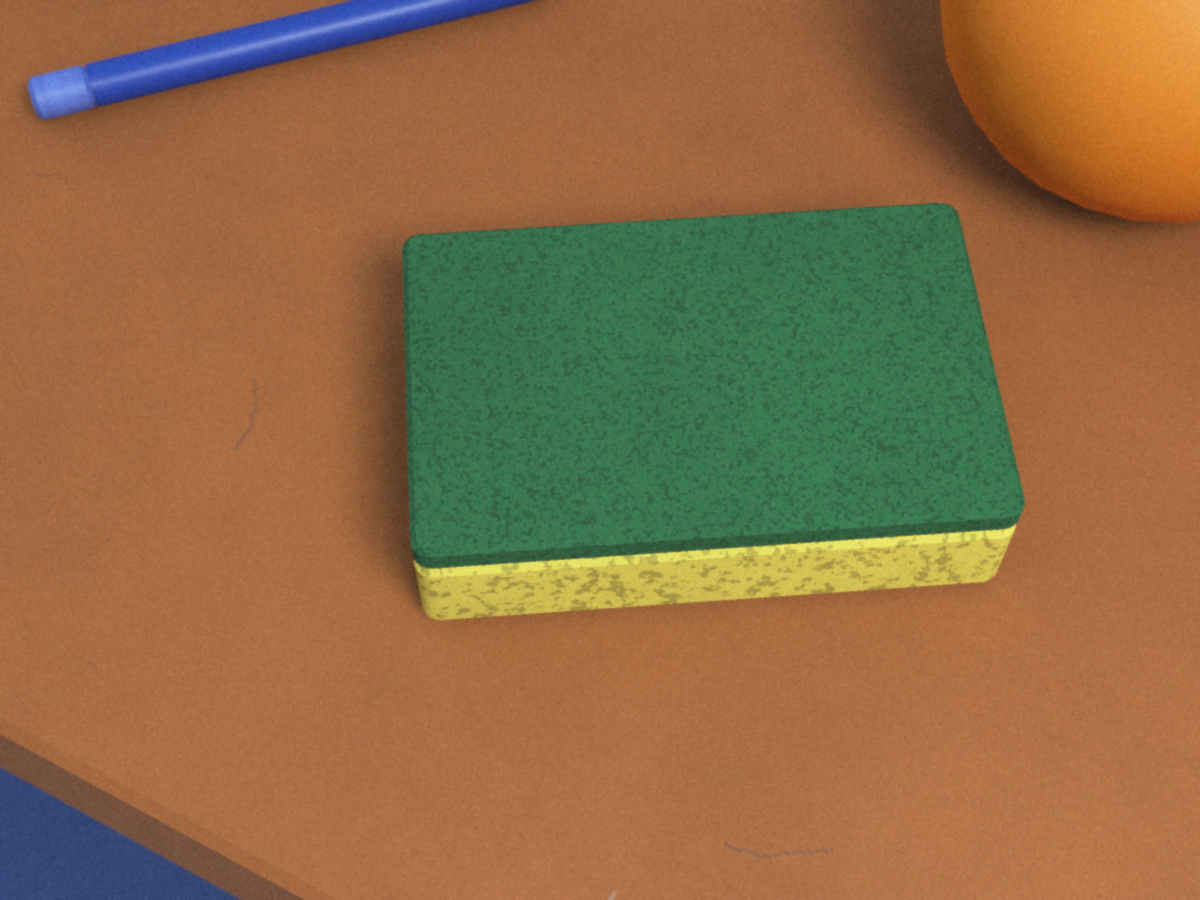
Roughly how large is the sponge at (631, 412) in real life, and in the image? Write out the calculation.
True size ≈ 9.6 cm
Edges: (407, 428), (998, 387)
Apparent size = √((998 − 407)² + (428 − 387)²) = 592 px
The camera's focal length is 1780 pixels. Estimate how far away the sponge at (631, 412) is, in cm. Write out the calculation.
Depth = focal length × true size ÷ apparent size = 1780 × 9.6 ÷ 592 = 28.9 cm
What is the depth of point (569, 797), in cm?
28.2
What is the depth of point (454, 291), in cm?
30.1
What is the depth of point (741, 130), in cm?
35.3
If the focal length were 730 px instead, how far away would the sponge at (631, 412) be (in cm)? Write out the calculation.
Depth = focal length × true size ÷ apparent size = 730 × 9.6 ÷ 592 = 11.8 cm
